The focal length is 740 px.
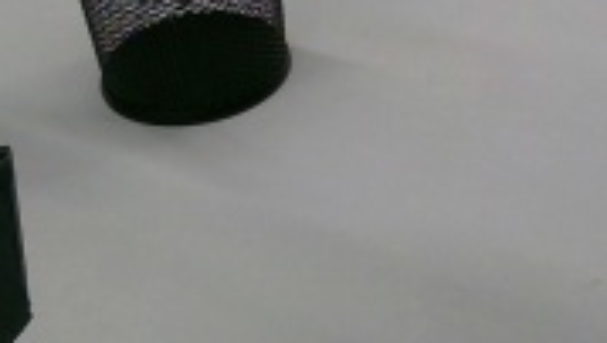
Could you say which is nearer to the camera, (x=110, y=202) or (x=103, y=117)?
(x=110, y=202)

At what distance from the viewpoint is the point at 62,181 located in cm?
27.1

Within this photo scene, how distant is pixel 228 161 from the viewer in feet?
0.89

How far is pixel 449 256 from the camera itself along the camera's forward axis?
8.97 inches

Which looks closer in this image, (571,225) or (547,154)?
(571,225)

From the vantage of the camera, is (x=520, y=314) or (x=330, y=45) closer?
(x=520, y=314)

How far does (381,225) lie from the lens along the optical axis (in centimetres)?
24.0

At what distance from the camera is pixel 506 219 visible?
0.783ft

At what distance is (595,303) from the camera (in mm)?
210

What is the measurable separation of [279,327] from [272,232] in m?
0.04

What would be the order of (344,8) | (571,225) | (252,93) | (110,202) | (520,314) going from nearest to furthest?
(520,314) < (571,225) < (110,202) < (252,93) < (344,8)

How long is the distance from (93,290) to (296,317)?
2.56 inches

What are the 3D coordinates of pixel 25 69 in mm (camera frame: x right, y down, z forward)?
(-129, -47, 336)

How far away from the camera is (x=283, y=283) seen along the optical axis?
225mm

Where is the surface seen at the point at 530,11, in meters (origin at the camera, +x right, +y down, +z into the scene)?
(0.104, -0.073, 0.339)

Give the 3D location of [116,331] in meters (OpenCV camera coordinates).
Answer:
(-0.054, 0.046, 0.216)

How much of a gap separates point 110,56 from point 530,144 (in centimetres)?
16.1

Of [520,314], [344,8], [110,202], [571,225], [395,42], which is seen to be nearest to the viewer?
[520,314]

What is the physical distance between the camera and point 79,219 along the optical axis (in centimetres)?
25.5

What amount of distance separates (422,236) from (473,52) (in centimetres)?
11.3

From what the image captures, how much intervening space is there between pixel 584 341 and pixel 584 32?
0.17 meters

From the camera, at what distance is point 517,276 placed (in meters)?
0.22

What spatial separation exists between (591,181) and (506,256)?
0.05 meters
